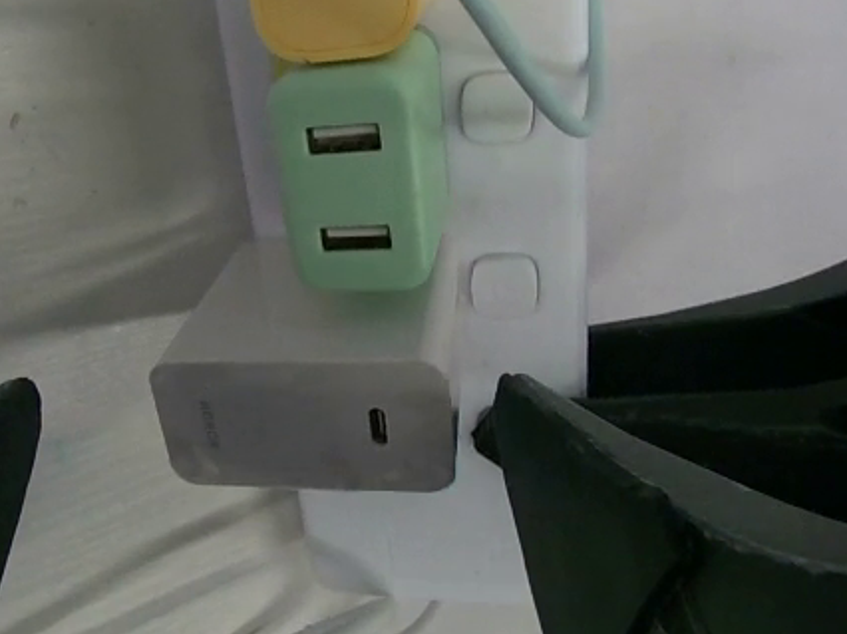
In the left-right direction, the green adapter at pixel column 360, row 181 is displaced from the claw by 1.7 centimeters right.
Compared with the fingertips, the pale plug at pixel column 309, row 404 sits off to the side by 0.8 centimeters right.
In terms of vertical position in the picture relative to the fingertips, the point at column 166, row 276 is further up.
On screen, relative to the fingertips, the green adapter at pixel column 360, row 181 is higher.
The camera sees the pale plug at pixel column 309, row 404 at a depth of 13.5 centimeters.
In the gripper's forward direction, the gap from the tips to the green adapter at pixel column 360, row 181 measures 1.5 centimeters.
